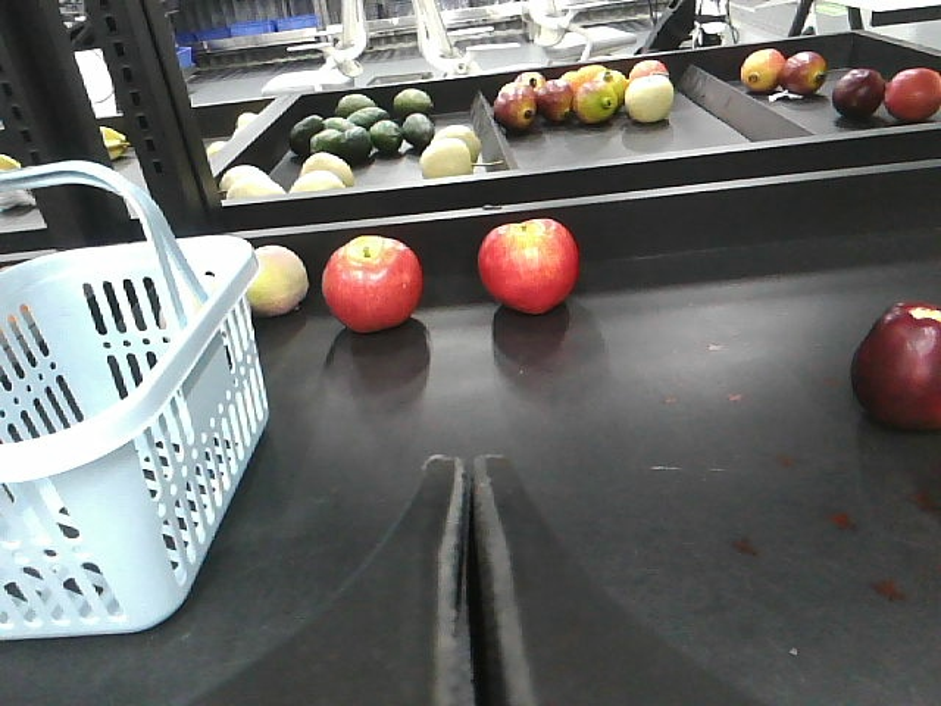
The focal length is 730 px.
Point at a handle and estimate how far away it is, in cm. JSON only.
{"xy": [63, 172], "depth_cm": 39.0}
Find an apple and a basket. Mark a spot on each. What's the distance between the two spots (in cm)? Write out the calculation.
Apple: at (371, 283), depth ≈ 68.3 cm
Basket: at (136, 403), depth ≈ 35.9 cm
Offset across the image ≈ 10.8 cm
Depth offset = 68.3 - 35.9 = 32.4 cm
Total distance = sqrt(offset across the image^2 + depth offset^2) = sqrt(10.8^2 + 32.4^2) = 34.2 cm
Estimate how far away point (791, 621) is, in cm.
38.4
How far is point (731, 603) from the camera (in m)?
0.399
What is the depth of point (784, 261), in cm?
76.9
